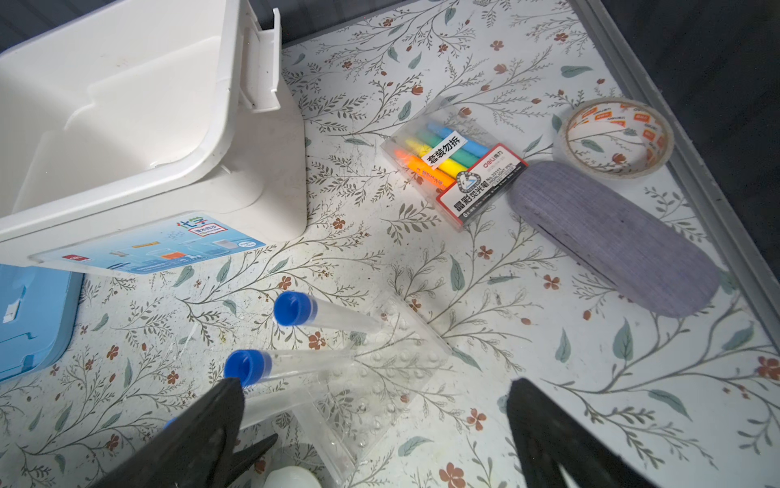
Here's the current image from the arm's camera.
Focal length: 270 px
**Hey, is the grey case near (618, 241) within 38 cm of your fingertips right now?**
yes

**up or down, end-effector frame, gripper line to the tape roll, how far
In centimeters, please.**
Estimate: 4.7 cm up.

**How much reach is still needed along the approach axis to get level with the tape roll? In centimeters, please.**
23.4 cm.

**Is the tape roll to the gripper's left or to its right?**
Easy: right.

